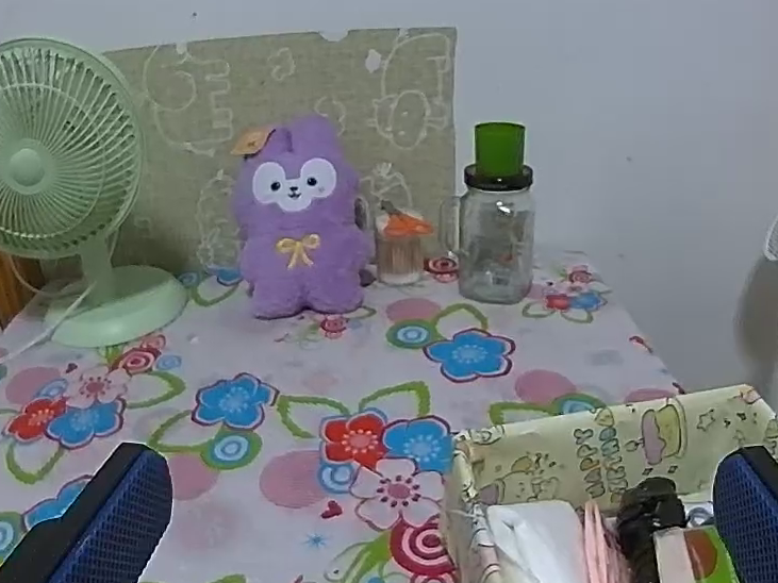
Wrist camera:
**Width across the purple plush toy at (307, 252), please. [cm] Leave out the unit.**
12.8

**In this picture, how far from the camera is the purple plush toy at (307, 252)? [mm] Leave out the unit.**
671

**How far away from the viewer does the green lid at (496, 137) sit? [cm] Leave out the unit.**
64.9

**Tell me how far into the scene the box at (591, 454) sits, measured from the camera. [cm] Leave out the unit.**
36.8

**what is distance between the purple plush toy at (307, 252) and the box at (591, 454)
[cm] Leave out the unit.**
39.8

